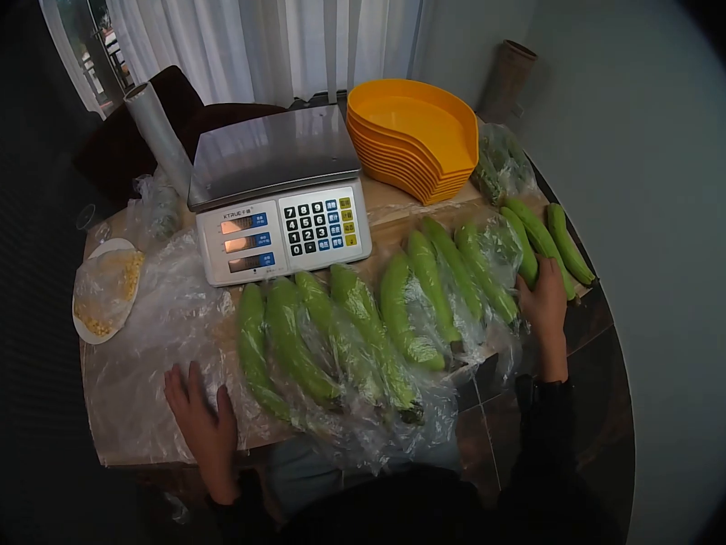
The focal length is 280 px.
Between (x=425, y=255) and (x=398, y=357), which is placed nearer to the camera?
(x=398, y=357)

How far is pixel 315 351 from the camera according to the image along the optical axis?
0.395 metres

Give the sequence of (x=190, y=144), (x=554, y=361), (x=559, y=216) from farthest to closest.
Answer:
(x=190, y=144)
(x=559, y=216)
(x=554, y=361)

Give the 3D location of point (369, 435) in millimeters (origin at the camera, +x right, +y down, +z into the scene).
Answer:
(11, 224, 338)

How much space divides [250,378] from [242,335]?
0.213ft

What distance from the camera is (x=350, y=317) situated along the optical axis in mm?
397

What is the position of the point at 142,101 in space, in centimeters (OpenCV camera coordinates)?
(-33.5, -26.9, 26.6)

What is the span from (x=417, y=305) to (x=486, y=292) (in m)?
0.130

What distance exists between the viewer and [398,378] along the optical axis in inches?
14.38

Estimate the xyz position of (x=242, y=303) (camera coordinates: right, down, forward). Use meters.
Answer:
(-0.192, 0.048, 0.414)

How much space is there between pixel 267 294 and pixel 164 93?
5.448 ft

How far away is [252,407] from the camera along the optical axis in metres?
0.371

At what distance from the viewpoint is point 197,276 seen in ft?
1.424

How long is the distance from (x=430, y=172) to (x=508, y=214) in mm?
197

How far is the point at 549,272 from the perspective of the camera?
409mm

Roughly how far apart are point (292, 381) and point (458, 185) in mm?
441

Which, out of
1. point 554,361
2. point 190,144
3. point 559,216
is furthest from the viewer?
point 190,144

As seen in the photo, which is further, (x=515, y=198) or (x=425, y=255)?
(x=515, y=198)

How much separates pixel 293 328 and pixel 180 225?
0.335m

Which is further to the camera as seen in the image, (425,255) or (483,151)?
(483,151)

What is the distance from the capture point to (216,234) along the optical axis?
0.404 metres

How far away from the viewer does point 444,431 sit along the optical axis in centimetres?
35.0

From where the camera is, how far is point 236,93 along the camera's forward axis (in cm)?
148.5
